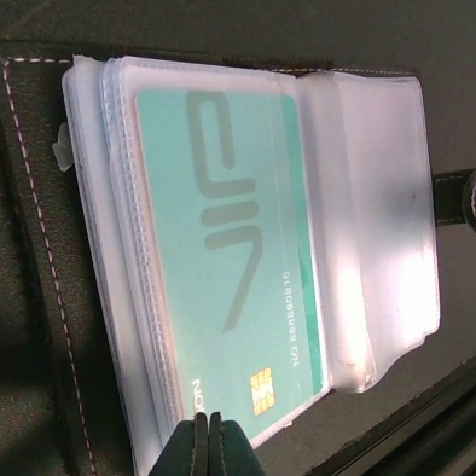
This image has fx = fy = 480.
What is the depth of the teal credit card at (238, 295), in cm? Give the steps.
Physical size ≈ 8.4 cm
Opposite edges: (215, 92), (254, 436)
Apparent size = √((254 − 215)² + (436 − 92)²) = 346 px
Distance from the camera = focal length × physical size / apparent size = 480 × 8.4 / 346 = 11.7 cm
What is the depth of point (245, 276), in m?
0.116
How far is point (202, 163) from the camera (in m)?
0.105
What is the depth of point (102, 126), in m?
0.091
